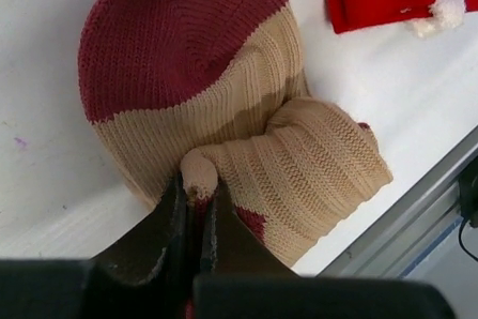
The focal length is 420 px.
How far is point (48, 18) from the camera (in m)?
0.119
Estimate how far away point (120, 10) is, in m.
0.111
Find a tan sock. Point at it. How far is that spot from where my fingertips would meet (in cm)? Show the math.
Where the fingertips would meet: at (203, 189), depth ≈ 14.9 cm
Tan sock: at (232, 94), depth ≈ 14.3 cm
Ahead = object depth − fingertip depth = 14.3 − 14.9 = -0.6 cm
Right of the fingertips ≈ 1.0 cm
Down from the fingertips ≈ -3.3 cm
Total distance = √(ahead² + right² + down²) = √((-0.6)² + 1.0² + (-3.3)²) = 3.5 cm
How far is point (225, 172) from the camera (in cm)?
14.4
